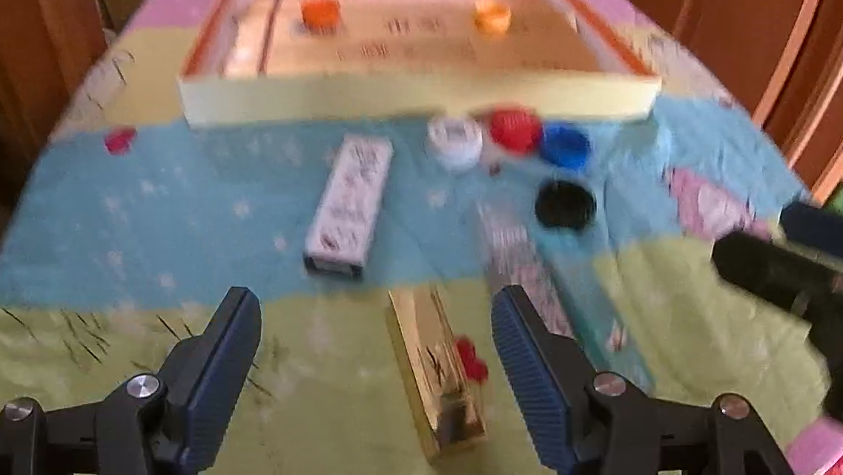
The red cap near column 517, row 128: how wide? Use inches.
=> I'd put it at 1.2 inches.
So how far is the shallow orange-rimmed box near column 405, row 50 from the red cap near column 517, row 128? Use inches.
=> Estimated: 4.3 inches.
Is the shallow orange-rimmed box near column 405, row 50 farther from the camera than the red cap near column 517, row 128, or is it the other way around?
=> I'd go with the shallow orange-rimmed box.
